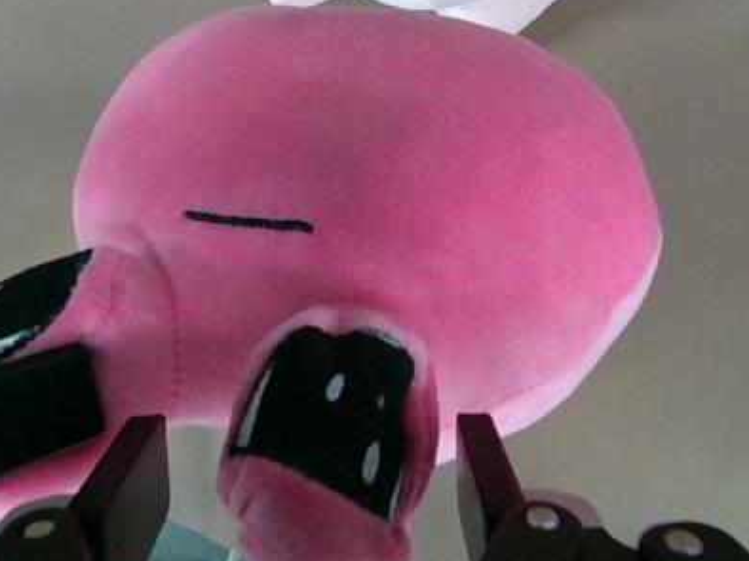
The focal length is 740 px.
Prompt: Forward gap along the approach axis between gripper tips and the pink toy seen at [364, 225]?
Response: The pink toy seen at [364, 225]: 0.017 m.

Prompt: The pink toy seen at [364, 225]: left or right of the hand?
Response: That's right.

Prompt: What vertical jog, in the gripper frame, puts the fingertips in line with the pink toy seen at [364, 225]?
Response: It's 0.046 m up.

